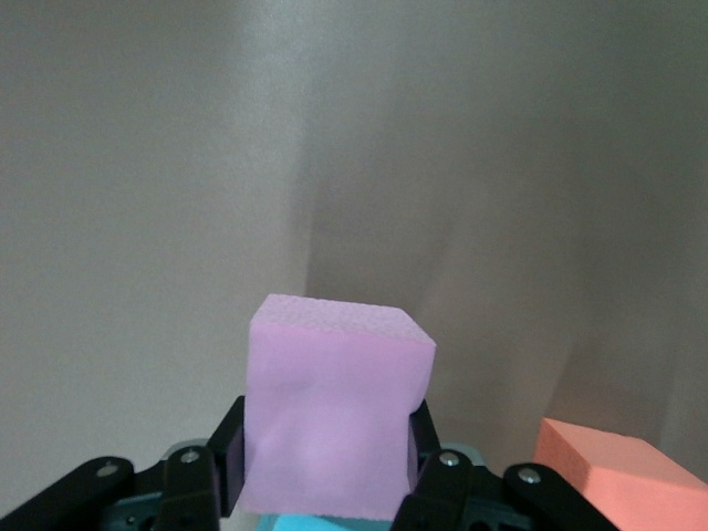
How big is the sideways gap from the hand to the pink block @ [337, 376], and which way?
Right: 0.004 metres.
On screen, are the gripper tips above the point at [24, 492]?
Yes.
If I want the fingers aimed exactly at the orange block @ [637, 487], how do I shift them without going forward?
Right: 0.141 metres; down: 0.042 metres.
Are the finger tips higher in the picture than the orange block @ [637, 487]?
Yes.
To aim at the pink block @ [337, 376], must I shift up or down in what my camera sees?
Up.
